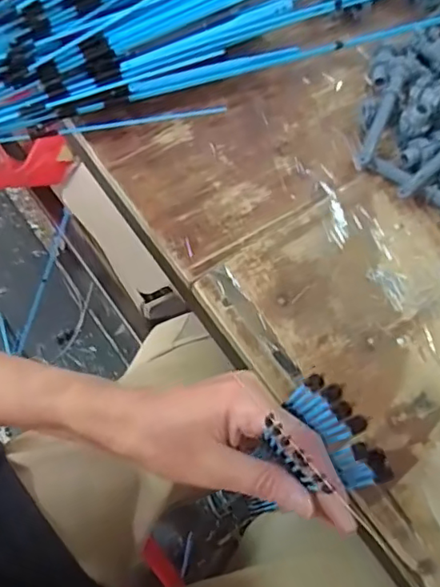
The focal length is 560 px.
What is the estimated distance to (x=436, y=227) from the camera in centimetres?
45.8

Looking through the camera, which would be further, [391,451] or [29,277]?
[29,277]

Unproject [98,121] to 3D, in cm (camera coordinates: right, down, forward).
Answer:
(-9.5, -13.3, 46.5)

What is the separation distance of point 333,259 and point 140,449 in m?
0.226

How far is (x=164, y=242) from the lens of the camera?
0.433m

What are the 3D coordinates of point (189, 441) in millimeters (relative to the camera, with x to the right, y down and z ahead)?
(-16, 78, 285)

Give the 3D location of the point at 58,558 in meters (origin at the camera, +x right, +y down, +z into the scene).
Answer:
(-0.139, 0.227, 0.454)

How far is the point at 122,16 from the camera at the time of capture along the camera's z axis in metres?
0.445

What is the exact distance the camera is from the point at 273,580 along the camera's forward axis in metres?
0.437

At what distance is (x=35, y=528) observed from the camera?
0.461 metres

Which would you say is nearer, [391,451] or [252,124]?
[391,451]

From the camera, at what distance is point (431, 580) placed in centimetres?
35.0

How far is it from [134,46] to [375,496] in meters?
0.377

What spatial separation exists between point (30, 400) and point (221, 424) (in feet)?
0.369

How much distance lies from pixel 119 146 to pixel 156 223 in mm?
72

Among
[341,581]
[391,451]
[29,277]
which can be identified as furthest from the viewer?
[29,277]

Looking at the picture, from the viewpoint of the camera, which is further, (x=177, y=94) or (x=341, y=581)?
(x=177, y=94)

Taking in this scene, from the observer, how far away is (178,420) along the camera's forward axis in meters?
0.288

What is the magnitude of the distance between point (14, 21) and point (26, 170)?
2.108 feet

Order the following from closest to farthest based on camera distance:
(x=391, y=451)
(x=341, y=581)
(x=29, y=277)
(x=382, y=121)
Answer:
(x=391, y=451) → (x=341, y=581) → (x=382, y=121) → (x=29, y=277)

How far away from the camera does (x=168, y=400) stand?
11.54 inches

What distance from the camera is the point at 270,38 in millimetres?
512

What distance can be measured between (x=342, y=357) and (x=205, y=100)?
24.5 centimetres
